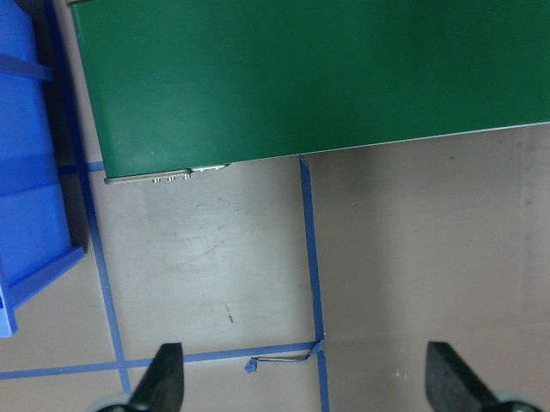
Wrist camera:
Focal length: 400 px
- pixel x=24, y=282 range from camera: 13.5 in
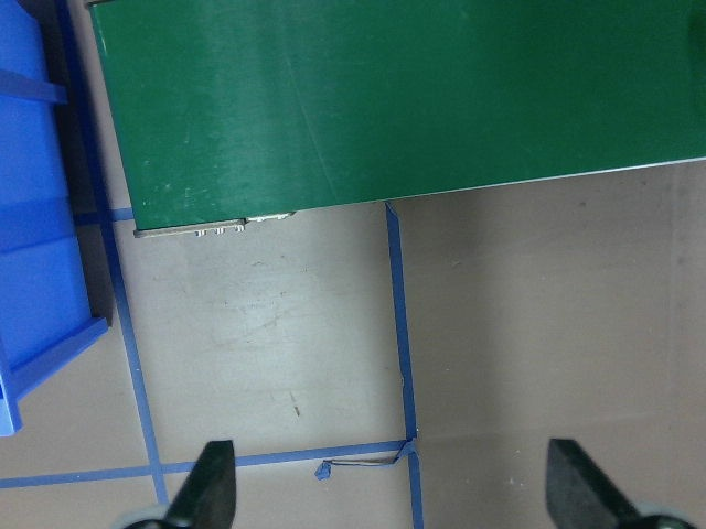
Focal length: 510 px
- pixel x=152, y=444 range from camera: 18.6 in
